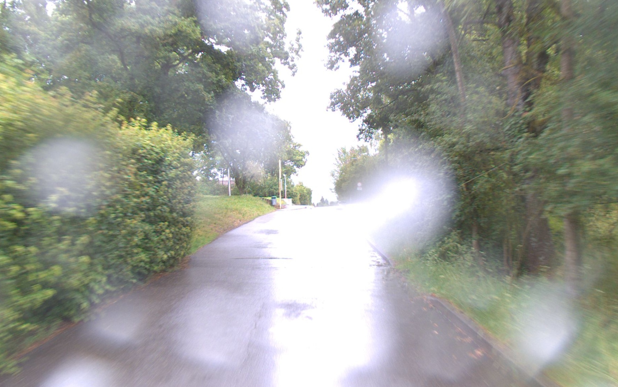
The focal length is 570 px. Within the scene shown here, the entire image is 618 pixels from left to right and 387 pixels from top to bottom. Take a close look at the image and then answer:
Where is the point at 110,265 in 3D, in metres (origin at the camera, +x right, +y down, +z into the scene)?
(-2.57, 0.88, 7.42)

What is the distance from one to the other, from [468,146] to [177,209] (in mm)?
5398

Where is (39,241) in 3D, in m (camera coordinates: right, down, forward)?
(-2.59, 0.44, 5.51)

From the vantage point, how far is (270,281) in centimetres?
985

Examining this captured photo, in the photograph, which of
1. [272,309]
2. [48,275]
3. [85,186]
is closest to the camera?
[48,275]

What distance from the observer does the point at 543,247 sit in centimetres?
941

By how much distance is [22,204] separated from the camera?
17.0ft

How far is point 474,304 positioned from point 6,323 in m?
5.06

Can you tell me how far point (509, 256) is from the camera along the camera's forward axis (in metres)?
9.78

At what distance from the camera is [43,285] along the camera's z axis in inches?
218

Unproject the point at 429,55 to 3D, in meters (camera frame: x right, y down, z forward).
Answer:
(3.51, -3.82, 16.71)

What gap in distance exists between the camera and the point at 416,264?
11.0 meters

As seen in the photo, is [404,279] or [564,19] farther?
[404,279]

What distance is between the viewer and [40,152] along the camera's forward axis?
17.8 ft

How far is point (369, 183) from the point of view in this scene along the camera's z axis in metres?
71.8

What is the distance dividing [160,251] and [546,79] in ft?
22.8

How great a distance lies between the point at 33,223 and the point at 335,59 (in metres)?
13.8

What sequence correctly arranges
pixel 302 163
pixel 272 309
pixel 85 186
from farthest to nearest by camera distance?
pixel 302 163, pixel 272 309, pixel 85 186

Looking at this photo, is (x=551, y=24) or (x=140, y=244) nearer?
(x=551, y=24)

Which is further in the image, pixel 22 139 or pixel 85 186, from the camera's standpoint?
pixel 85 186

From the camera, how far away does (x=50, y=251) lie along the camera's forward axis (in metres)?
6.05

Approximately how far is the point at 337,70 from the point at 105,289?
512 inches

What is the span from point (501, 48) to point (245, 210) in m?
22.3
